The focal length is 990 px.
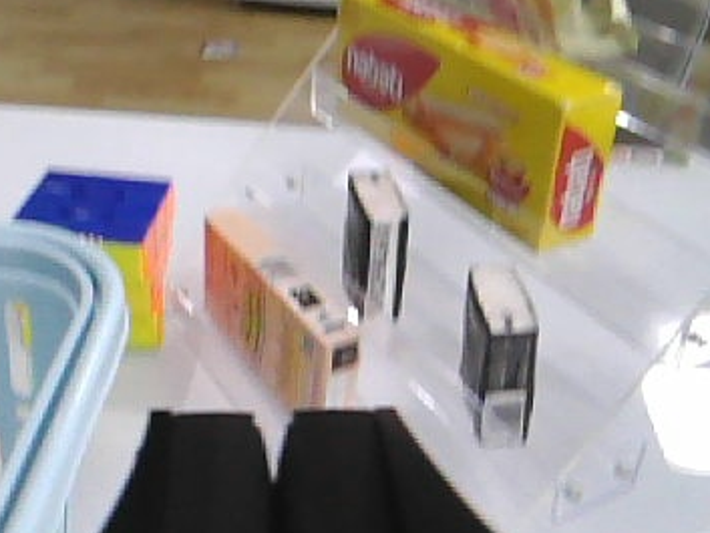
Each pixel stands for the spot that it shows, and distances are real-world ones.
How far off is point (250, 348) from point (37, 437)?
0.298m

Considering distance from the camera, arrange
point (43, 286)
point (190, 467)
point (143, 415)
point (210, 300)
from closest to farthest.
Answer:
point (190, 467) → point (43, 286) → point (143, 415) → point (210, 300)

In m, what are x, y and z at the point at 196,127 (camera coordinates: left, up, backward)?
(0.150, 0.131, -0.924)

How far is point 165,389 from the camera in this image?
617 mm

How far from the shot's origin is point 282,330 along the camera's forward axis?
0.574m

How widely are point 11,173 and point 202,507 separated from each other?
0.787 meters

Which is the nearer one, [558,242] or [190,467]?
[190,467]

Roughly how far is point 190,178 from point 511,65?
404 mm

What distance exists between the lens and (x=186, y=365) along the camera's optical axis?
2.095 ft

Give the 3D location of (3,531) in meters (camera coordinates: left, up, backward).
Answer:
(0.104, -0.079, -0.291)

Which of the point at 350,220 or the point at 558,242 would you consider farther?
the point at 350,220

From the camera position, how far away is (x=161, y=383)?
621 mm

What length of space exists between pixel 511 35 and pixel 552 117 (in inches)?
3.29

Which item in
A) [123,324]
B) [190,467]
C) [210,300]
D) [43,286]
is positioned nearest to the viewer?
[190,467]

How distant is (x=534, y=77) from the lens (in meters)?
0.488

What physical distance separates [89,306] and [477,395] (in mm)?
198

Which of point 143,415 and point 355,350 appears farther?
point 143,415

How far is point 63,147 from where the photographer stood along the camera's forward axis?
0.869 meters

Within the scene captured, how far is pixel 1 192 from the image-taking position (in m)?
0.797

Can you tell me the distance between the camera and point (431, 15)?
0.555m

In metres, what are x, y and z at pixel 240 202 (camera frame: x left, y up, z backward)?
(0.076, 0.043, -0.655)

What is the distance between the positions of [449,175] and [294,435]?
1.489ft

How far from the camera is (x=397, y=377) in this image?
0.545 metres
